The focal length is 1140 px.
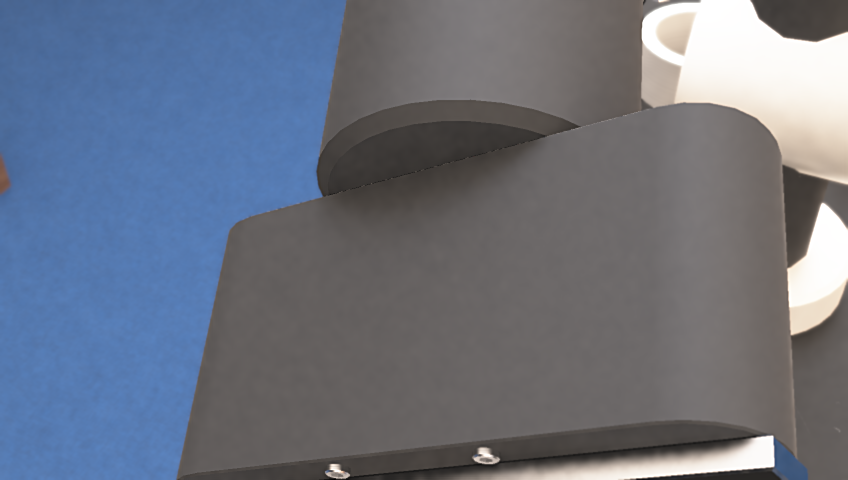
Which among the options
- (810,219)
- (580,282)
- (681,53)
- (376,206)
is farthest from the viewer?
(681,53)

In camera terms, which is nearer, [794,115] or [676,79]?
[794,115]

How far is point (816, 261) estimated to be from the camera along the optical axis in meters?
0.736

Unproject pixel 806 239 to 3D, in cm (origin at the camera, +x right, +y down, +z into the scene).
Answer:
(24.2, 0.0, 72.5)

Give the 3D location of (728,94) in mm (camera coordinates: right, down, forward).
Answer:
(171, -82, 644)

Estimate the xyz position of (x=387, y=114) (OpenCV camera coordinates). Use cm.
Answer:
(-0.7, -2.5, 23.0)

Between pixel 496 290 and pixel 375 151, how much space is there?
43 millimetres

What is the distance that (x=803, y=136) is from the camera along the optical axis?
0.638 meters

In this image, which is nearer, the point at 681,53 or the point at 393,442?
the point at 393,442

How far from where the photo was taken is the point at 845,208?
829mm

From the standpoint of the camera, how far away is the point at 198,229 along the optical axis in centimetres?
219.8

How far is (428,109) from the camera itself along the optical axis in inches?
8.92

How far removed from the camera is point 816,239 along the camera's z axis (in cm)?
75.2

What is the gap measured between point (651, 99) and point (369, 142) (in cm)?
71.8

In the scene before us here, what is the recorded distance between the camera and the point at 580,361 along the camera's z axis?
198 millimetres

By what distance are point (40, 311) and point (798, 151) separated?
5.446ft

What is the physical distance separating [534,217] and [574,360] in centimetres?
3.3

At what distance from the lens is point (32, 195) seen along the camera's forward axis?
2275 millimetres

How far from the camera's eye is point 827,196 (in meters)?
0.839

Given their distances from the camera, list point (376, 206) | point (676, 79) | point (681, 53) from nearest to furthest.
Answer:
point (376, 206) → point (676, 79) → point (681, 53)

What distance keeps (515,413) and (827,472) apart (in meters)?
0.514

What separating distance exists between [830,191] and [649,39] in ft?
0.605

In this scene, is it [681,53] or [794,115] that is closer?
[794,115]
